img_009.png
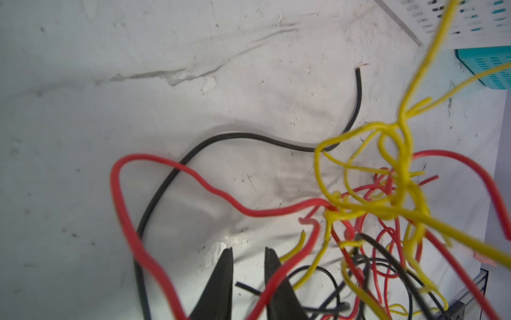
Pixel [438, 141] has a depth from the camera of 255 mm.
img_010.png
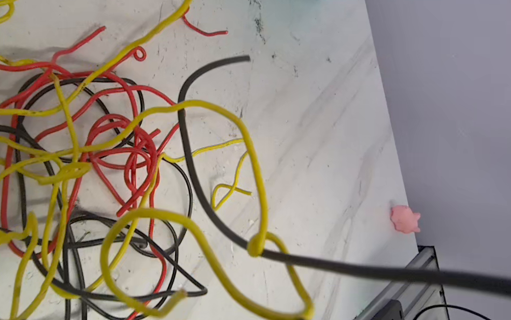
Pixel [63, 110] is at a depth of 180 mm.
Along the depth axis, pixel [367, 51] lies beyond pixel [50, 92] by 450 mm.
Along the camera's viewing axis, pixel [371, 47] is 661 mm out.
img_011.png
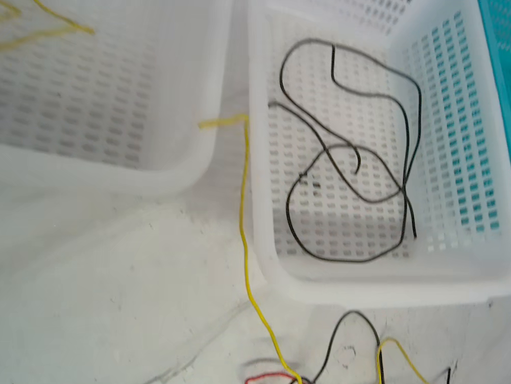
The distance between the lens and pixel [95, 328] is 269 mm.
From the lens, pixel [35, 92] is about 303 mm away.
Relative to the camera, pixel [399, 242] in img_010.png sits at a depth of 614 mm.
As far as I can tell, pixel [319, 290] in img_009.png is 159 mm from the camera.
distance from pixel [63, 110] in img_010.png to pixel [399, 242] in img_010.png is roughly 555 mm
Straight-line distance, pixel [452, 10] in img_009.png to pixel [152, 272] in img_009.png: 262 mm.
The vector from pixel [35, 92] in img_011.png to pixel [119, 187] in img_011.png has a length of 155 mm.
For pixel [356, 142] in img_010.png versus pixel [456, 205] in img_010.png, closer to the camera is pixel [356, 142] in img_010.png.
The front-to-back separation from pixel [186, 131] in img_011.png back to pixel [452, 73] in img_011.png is 140 mm.
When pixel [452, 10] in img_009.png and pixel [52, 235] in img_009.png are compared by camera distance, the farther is pixel [452, 10] in img_009.png.
